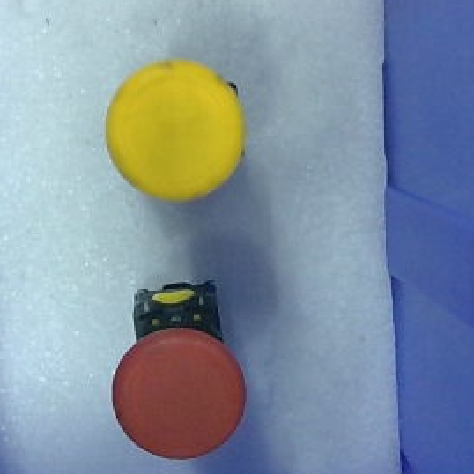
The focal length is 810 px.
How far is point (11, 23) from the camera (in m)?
0.296
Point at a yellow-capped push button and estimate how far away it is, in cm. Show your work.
Position in the image: (177, 122)
Edges: (175, 60), (175, 199)
Apparent size = 199 - 60 = 139 px
Actual size: about 3.8 cm
Distance = focal length * actual size / apparent size = 810 * 3.8 / 139 = 22.1 cm
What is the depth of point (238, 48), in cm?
29.8
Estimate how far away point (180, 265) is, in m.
0.308
